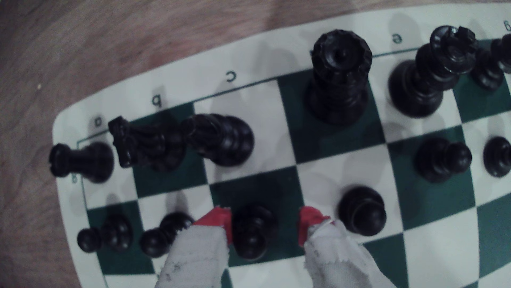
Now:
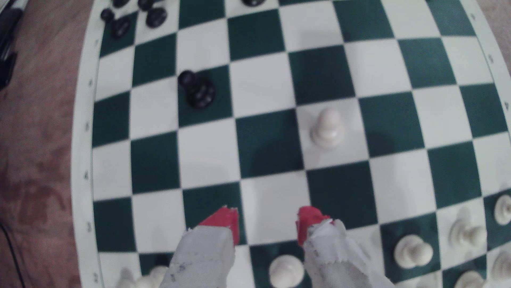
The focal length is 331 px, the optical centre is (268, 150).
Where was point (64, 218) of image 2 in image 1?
out of view
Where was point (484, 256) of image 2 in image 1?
out of view
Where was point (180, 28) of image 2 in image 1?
[231, 261]
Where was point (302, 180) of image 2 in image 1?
out of view
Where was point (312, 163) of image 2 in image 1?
out of view
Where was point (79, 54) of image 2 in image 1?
[65, 247]
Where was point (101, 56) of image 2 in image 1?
[103, 269]
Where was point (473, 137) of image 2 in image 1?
out of view
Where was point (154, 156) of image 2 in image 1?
out of view
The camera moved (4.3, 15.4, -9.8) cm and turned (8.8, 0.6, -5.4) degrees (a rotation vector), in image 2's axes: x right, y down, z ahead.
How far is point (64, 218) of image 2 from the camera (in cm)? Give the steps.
Same point in image 1: out of view, so can't triangulate
Depth by eye ≈ 20.4 cm
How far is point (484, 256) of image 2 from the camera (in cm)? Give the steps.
Same point in image 1: out of view, so can't triangulate
Depth by eye ≈ 15.2 cm
